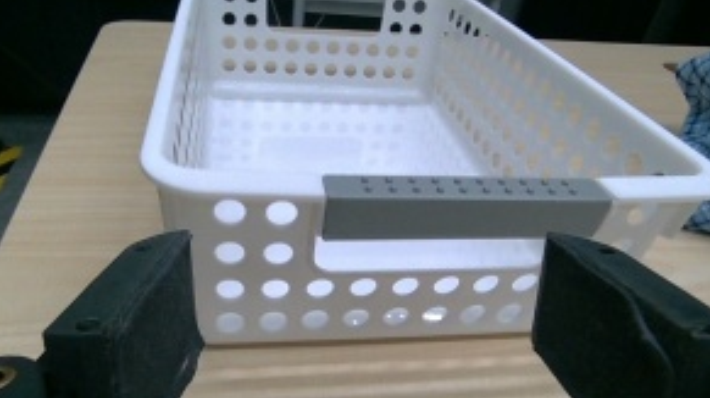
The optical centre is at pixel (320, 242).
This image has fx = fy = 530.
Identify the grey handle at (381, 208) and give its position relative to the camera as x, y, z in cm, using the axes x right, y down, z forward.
(1.6, -0.8, 13.3)
